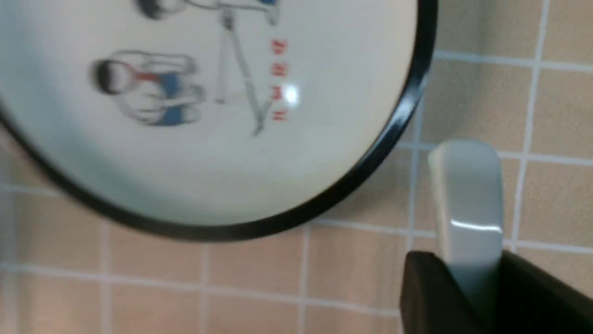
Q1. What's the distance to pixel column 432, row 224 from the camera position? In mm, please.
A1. 192 mm

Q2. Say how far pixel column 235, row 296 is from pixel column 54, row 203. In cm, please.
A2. 9.5 cm

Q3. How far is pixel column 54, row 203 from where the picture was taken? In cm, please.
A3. 19.9 cm

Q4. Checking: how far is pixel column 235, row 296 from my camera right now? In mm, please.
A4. 202 mm

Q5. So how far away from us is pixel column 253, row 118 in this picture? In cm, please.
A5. 18.2 cm

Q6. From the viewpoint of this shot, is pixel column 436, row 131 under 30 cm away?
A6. yes

